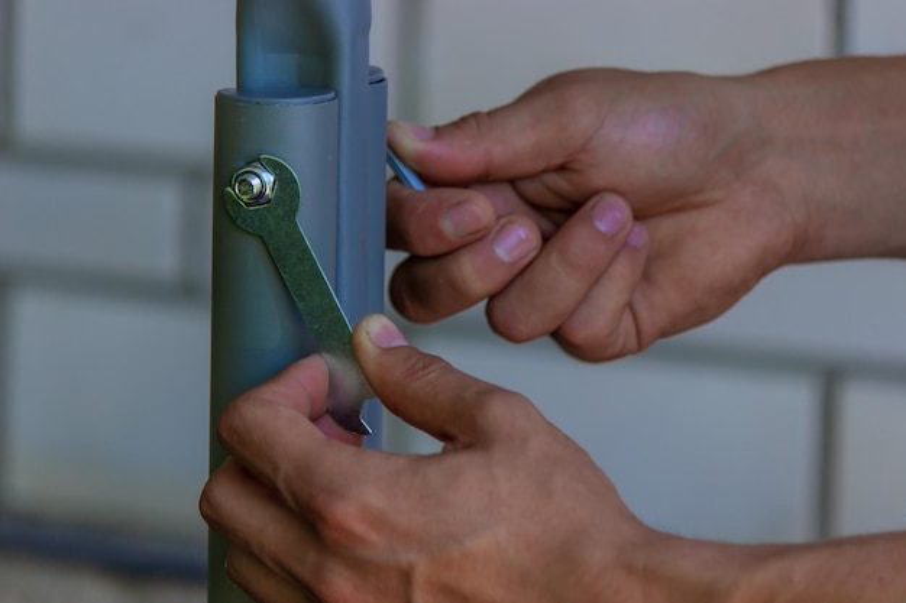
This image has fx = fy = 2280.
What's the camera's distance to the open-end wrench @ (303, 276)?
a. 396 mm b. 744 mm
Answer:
b
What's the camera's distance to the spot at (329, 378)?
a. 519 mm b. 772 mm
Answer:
b
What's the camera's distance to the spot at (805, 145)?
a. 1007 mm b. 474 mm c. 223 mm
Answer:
a
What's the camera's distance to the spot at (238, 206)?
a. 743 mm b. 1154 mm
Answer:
a
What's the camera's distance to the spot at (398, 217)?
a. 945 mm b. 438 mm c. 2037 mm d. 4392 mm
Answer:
a
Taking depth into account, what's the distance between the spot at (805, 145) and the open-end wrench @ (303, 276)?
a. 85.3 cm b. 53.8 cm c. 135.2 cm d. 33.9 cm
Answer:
d
